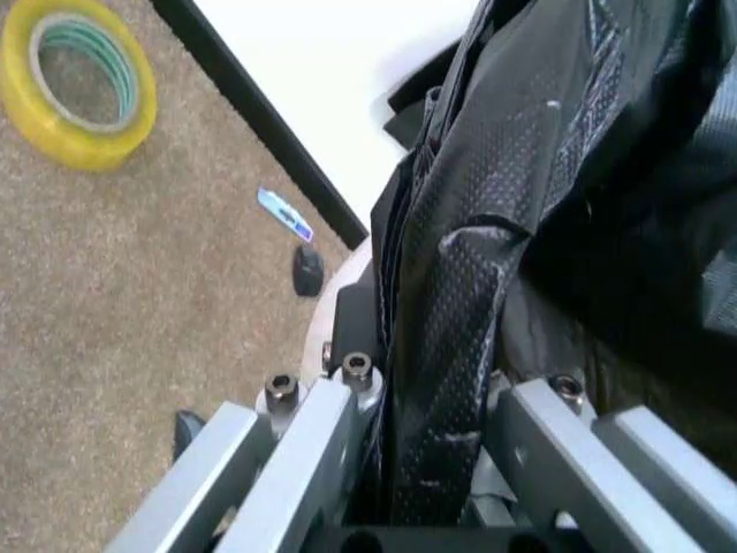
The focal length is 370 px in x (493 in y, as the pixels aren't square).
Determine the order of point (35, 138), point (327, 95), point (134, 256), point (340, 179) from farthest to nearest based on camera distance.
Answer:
point (340, 179)
point (327, 95)
point (134, 256)
point (35, 138)

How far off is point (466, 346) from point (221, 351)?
0.444 m

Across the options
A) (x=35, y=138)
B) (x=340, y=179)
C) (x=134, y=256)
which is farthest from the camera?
(x=340, y=179)

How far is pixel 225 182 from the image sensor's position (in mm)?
496

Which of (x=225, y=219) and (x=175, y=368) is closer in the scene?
(x=175, y=368)

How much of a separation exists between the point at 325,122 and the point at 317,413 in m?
0.469

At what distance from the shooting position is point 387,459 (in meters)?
0.088

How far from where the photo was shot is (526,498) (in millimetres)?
80

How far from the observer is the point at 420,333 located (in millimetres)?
78

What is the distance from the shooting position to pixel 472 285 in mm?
73

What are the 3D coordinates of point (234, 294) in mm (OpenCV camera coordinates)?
(-173, 16, 489)

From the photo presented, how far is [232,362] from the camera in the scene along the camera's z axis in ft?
1.559

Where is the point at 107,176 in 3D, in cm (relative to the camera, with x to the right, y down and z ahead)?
(-27.2, -7.9, 38.9)

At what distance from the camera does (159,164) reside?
17.05 inches

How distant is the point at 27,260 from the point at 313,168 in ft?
1.122

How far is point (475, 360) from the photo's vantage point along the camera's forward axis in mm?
74

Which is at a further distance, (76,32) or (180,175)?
(180,175)

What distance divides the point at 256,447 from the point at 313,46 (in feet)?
1.410

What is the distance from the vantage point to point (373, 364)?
100 millimetres

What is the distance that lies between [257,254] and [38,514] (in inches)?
11.83

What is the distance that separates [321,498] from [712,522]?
0.218ft

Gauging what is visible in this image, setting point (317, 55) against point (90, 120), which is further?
point (317, 55)

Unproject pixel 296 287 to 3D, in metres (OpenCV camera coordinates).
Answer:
(-0.105, 0.011, 0.568)
